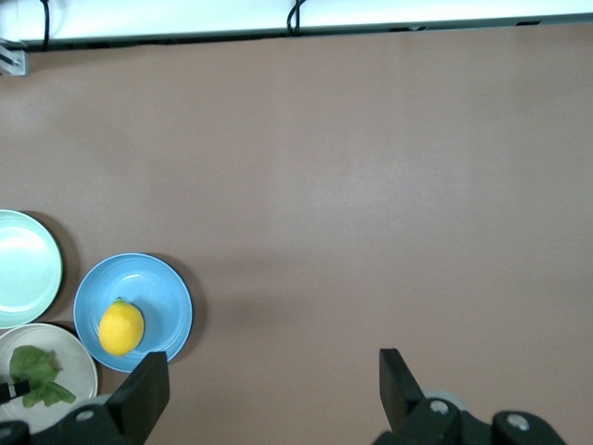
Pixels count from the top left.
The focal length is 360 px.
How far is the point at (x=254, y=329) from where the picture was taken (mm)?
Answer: 606 millimetres.
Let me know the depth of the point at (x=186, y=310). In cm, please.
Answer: 59.4 centimetres.
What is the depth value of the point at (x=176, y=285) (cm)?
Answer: 59.8 centimetres.
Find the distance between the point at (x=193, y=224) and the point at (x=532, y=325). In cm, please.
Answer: 59.1 centimetres.
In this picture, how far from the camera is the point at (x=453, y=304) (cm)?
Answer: 59.3 centimetres.
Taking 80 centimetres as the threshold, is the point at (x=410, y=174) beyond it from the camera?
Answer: No.
